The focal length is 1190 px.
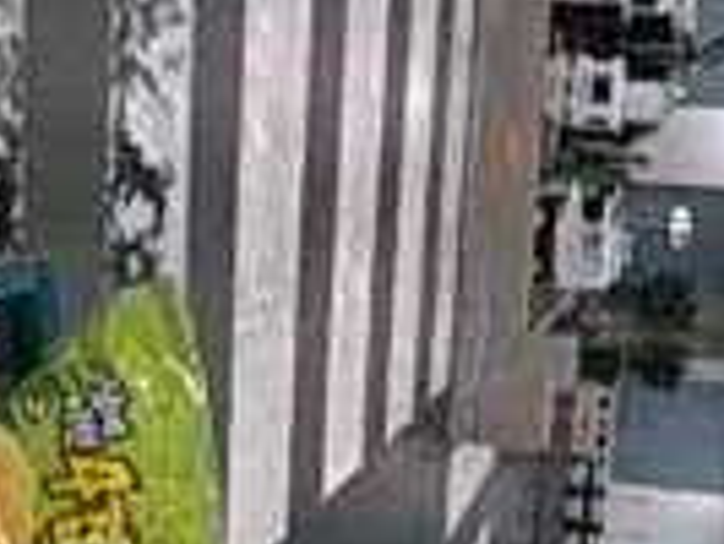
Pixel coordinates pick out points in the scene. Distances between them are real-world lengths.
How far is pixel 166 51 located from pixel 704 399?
13.283 meters

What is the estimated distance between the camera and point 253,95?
125.26 inches

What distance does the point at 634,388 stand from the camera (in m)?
15.082

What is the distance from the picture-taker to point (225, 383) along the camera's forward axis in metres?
3.148

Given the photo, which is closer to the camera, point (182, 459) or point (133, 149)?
point (182, 459)

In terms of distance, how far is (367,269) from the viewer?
4531 millimetres

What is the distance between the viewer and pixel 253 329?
3309mm

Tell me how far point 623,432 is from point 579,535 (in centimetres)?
146.4

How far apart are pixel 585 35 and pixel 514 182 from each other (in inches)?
91.76

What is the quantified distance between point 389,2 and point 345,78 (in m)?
0.604

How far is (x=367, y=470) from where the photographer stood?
4796 mm

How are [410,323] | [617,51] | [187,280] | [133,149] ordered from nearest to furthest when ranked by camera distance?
[133,149] < [187,280] < [410,323] < [617,51]

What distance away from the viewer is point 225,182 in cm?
305.2

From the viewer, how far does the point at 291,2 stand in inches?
135.89

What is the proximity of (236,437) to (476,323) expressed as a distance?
3.646m

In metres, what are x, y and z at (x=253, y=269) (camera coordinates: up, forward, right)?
(0.002, 3.276, -0.293)

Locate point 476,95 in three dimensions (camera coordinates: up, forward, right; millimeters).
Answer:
(961, 6570, 638)

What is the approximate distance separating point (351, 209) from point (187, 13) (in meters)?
1.557

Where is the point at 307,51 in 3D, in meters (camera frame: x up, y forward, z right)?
(0.649, 3.594, -0.155)

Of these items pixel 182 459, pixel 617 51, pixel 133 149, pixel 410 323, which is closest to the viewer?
pixel 182 459

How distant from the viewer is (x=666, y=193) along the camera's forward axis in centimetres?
1474.8

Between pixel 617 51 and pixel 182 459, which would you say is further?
pixel 617 51
